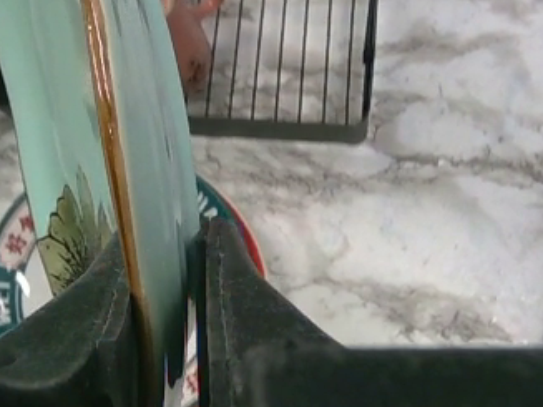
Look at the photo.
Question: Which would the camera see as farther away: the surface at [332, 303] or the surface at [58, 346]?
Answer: The farther one is the surface at [332, 303].

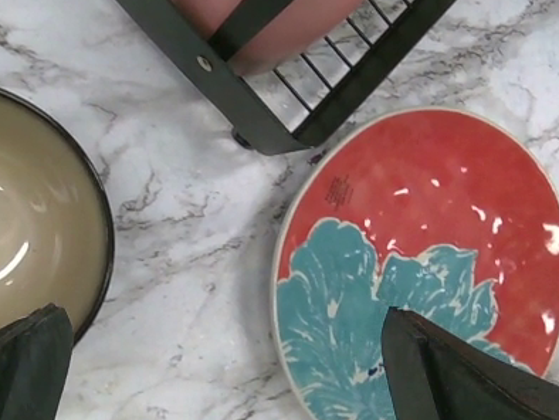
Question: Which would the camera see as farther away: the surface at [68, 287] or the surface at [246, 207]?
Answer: The farther one is the surface at [246, 207].

